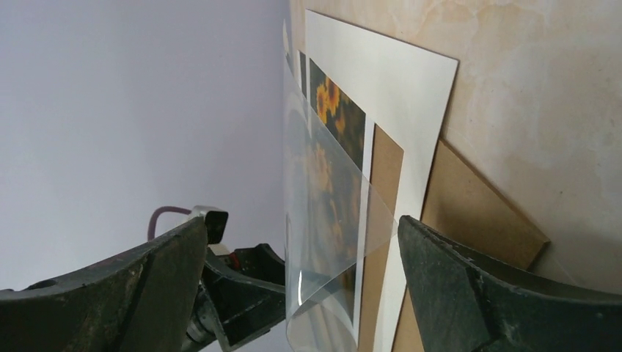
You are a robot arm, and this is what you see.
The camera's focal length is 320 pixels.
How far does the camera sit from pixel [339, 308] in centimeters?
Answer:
Approximately 34.0 centimeters.
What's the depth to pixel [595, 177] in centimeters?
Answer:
Approximately 7.3 centimeters.
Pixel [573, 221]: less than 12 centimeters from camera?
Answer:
Yes.
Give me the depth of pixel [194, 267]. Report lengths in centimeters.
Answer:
Approximately 12.8 centimeters.
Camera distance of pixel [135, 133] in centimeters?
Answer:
Approximately 56.2 centimeters.
